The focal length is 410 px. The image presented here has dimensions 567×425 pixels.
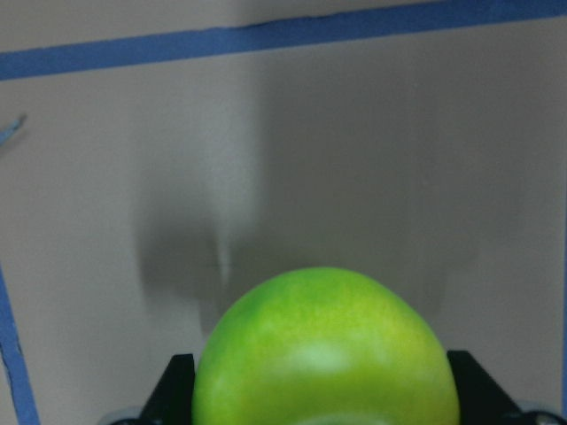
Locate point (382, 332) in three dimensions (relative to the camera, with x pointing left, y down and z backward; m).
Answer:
(-0.029, 0.038, -0.133)

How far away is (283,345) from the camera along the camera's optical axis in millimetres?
128

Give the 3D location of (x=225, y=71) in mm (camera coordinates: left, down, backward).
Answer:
(24, -51, -150)

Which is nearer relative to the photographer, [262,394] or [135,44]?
[262,394]

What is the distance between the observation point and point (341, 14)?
14.6cm

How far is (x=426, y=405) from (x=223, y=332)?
0.224 feet

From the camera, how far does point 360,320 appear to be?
0.133m

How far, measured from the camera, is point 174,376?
0.130m

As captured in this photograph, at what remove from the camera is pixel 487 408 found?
113 millimetres

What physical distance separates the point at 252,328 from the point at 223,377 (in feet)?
0.057

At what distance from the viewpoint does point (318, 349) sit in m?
0.127

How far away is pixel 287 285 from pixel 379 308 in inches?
1.27

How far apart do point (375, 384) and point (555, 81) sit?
0.126m

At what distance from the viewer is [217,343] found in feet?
0.461

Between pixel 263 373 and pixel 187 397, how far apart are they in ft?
0.086

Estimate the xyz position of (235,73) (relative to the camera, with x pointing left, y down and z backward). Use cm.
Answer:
(2.0, -5.0, -15.0)

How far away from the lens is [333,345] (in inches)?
5.01

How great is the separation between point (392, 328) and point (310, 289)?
0.030 m

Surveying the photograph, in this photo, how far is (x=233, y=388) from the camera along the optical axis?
12.8 centimetres

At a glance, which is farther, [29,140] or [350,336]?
[29,140]
